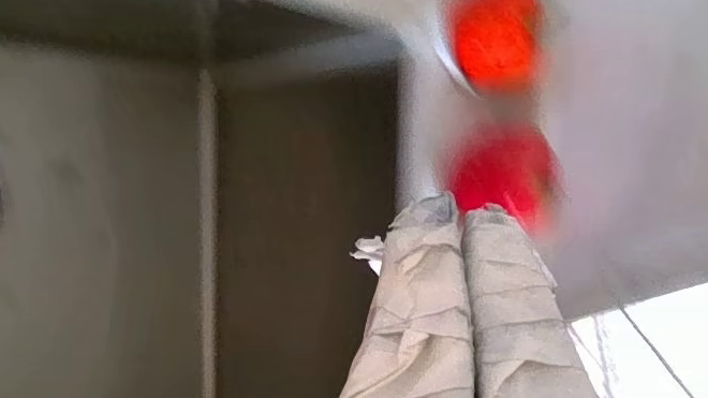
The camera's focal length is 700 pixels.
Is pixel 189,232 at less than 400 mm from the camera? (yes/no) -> no
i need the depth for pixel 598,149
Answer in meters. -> It's about 0.560 m away.
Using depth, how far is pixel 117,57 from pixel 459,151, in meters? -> The distance is about 0.278 m.
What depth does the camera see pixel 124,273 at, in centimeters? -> 58.2 cm.
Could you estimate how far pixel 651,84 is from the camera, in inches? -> Estimated at 21.1 in.
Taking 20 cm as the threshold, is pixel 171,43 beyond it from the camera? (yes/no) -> yes
